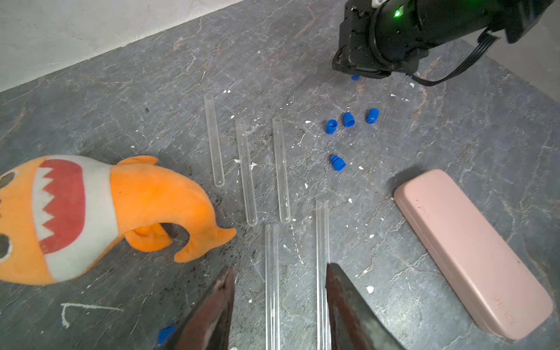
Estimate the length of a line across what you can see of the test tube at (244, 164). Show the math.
Real size ≈ 15.9 cm
Edges: (239, 119), (252, 225)
Size in the image = √((252 − 239)² + (225 − 119)²) = 107 px
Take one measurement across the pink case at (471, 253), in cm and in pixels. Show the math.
Real size ≈ 7.4 cm
Edges: (444, 276), (497, 232)
Size in the image = √((497 − 444)² + (276 − 232)²) = 69 px
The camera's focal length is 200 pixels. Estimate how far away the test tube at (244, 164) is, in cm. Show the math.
Distance from the camera = focal length × real size / size in the image = 200 × 15.9 / 107 = 29.7 cm
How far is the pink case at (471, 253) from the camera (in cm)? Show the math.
Distance from the camera = focal length × real size / size in the image = 200 × 7.4 / 69 = 21.4 cm
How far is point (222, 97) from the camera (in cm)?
33.5
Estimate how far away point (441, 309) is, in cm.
21.7
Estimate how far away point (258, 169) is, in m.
0.28
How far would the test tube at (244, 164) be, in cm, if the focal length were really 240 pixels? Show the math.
Distance from the camera = focal length × real size / size in the image = 240 × 15.9 / 107 = 35.7 cm
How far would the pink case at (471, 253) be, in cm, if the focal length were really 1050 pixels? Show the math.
Distance from the camera = focal length × real size / size in the image = 1050 × 7.4 / 69 = 112.6 cm
